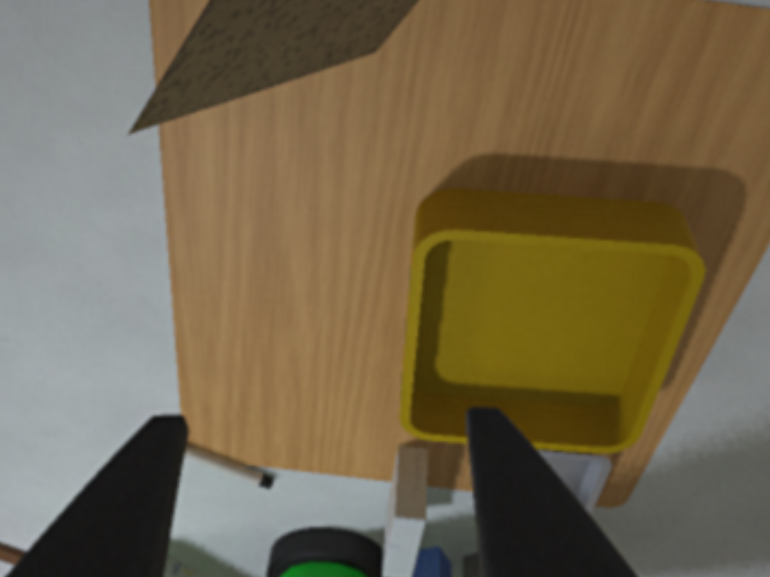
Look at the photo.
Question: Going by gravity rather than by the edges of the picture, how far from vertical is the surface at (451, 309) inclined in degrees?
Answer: 90

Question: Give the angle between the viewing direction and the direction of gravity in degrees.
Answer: 43

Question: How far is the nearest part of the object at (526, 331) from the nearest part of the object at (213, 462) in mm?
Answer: 131

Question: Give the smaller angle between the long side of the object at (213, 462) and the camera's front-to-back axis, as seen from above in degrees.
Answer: 63

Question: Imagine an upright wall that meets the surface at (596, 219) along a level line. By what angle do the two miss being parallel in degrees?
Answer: 0

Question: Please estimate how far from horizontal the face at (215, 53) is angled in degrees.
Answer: 63

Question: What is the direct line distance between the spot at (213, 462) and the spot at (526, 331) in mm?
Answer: 227

